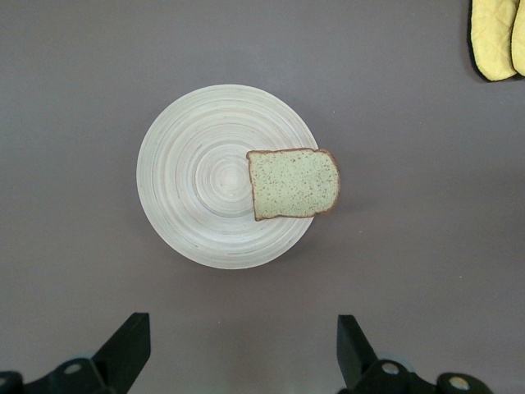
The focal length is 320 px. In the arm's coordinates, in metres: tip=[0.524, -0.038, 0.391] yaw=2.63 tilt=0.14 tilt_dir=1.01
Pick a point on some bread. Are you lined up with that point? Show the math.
Bread: pixel (296, 182)
Where the gripper would land: (259, 189)
Gap right in the picture ~ 0.059 m
Gap up in the picture ~ 0.012 m
Picture right, in the arm's axes = (cos(yaw), sin(yaw)) = (cos(2.63), sin(2.63)) = (-0.872, 0.490)
Picture up, in the arm's axes = (-sin(yaw), cos(yaw)) = (-0.490, -0.872)
Move = gap right * picture right + gap up * picture up = 0.059 * (-0.872, 0.490) + 0.012 * (-0.490, -0.872) = (-0.057, 0.018) m
Target = tip + move = (0.524, -0.038) + (-0.057, 0.018) = (0.467, -0.020) m
Length of the move = sqrt((-0.057)**2 + 0.018**2) = 0.060 m
Lined up (within 0.02 m)? 0.060 >= 0.02, so no
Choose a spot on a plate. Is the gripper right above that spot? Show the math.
Plate: pixel (194, 185)
Where the gripper would land: (259, 189)
Gap right in the picture ~ -0.112 m
Gap up in the picture ~ 0.005 m
Picture right, in the arm's axes = (cos(yaw), sin(yaw)) = (cos(2.63), sin(2.63)) = (-0.872, 0.490)
Picture up, in the arm's axes = (-sin(yaw), cos(yaw)) = (-0.490, -0.872)
Move = gap right * picture right + gap up * picture up = -0.112 * (-0.872, 0.490) + 0.005 * (-0.490, -0.872) = (0.095, -0.059) m
Target = tip + move = (0.524, -0.038) + (0.095, -0.059) = (0.619, -0.097) m
Length of the move = sqrt(0.095**2 + (-0.059)**2) = 0.112 m
Lined up (within 0.02 m)? 0.112 >= 0.02, so no
